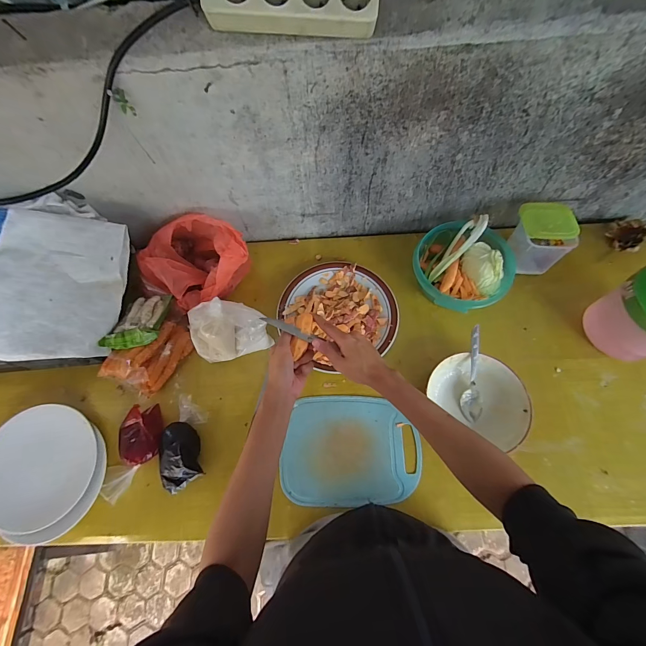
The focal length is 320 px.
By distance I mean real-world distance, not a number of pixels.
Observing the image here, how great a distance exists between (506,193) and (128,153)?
28.90 inches

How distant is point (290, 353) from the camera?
0.459m

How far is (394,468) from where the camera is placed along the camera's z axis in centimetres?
56.0

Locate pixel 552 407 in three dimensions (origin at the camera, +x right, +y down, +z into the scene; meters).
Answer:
(0.434, 0.160, 0.600)

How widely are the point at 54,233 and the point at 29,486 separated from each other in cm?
45.4

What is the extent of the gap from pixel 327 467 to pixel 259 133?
0.577 m

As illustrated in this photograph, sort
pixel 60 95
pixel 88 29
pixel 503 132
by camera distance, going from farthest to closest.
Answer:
pixel 503 132
pixel 60 95
pixel 88 29

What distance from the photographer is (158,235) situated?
2.176 feet

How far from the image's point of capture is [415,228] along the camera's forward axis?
770 millimetres

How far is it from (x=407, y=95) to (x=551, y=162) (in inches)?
13.73

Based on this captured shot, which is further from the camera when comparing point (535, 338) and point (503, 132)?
point (535, 338)

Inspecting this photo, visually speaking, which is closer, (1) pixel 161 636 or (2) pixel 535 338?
(1) pixel 161 636

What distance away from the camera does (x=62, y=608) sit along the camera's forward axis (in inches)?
44.53

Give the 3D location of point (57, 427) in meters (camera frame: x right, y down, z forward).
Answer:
(-0.501, 0.198, 0.597)

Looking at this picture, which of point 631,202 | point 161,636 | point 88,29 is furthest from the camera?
point 631,202

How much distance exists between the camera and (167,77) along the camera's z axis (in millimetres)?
427

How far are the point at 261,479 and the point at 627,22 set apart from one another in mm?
753

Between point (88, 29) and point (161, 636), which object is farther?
point (88, 29)

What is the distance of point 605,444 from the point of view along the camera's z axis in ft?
1.873

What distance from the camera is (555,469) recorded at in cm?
55.7

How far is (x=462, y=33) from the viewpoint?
1.343 feet

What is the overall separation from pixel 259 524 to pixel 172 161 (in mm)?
579

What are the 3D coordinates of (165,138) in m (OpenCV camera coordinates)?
(-0.254, -0.297, 0.510)
